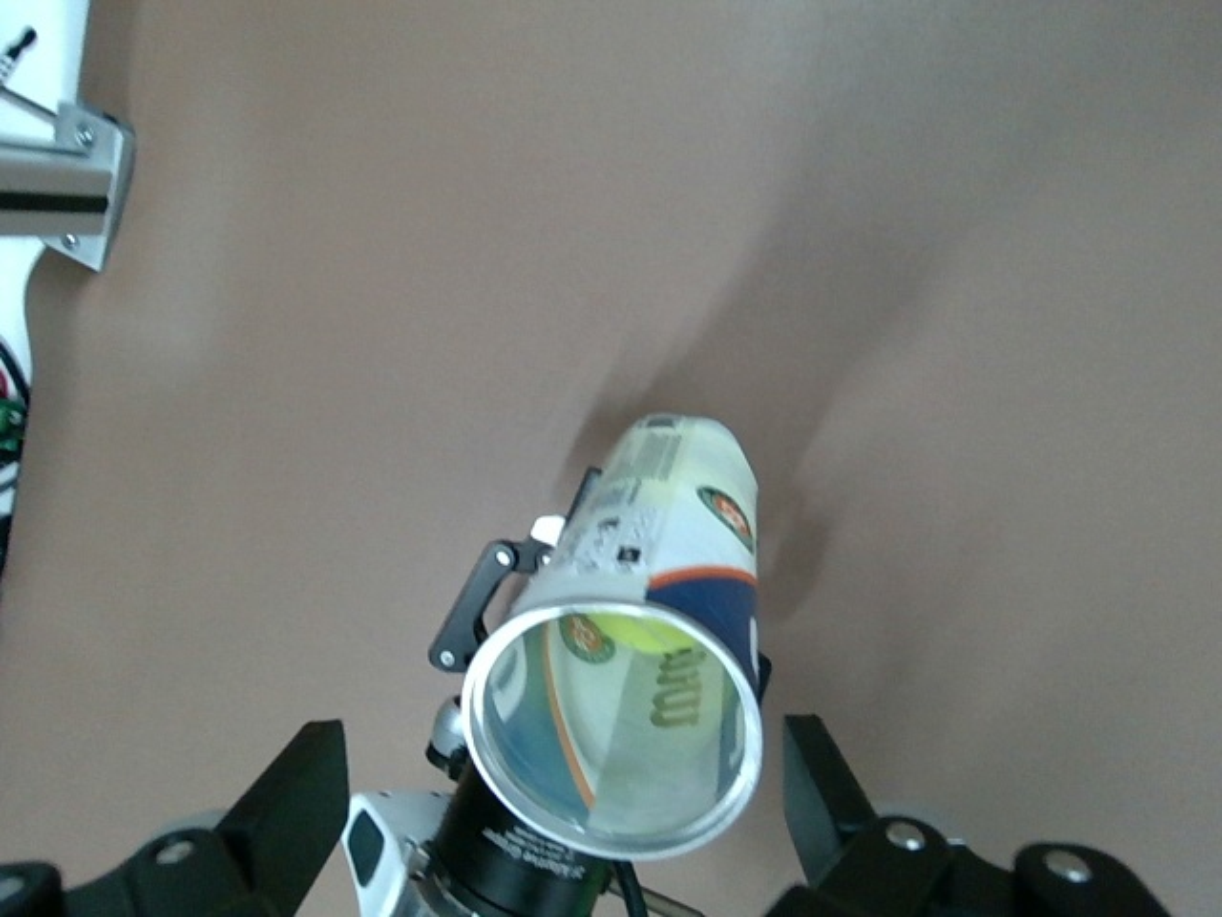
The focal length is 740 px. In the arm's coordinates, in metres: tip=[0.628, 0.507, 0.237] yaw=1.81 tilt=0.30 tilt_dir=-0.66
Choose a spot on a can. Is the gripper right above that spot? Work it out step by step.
Can: pixel (613, 726)
Going straight down, the gripper lands at: (697, 447)
Offset right in the picture ≈ -0.002 m
Offset up in the picture ≈ -0.038 m
Picture right, in the arm's axes = (cos(yaw), sin(yaw)) = (cos(1.81), sin(1.81)) = (-0.237, 0.972)
Picture up, in the arm's axes = (-sin(yaw), cos(yaw)) = (-0.972, -0.237)
Move = offset right × picture right + offset up × picture up = -0.002 × (-0.237, 0.972) + (-0.038) × (-0.972, -0.237) = (0.037, 0.007) m
Target = tip + move = (0.628, 0.507) + (0.037, 0.007) = (0.665, 0.514) m
Distance to move = √(0.037² + 0.007²) = 0.038 m
Lined up (within 0.02 m)? 0.038 ≥ 0.02, so no
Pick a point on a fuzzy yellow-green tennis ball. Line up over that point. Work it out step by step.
Fuzzy yellow-green tennis ball: pixel (642, 635)
Going straight down, the gripper lands at: (697, 447)
Offset right in the picture ≈ 0.003 m
Offset up in the picture ≈ -0.018 m
Picture right, in the arm's axes = (cos(yaw), sin(yaw)) = (cos(1.81), sin(1.81)) = (-0.237, 0.972)
Picture up, in the arm's axes = (-sin(yaw), cos(yaw)) = (-0.972, -0.237)
Move = offset right × picture right + offset up × picture up = 0.003 × (-0.237, 0.972) + (-0.018) × (-0.972, -0.237) = (0.017, 0.007) m
Target = tip + move = (0.628, 0.507) + (0.017, 0.007) = (0.645, 0.514) m
Distance to move = √(0.017² + 0.007²) = 0.018 m
Lined up already (within 0.02 m)? 0.018 < 0.02, so yes
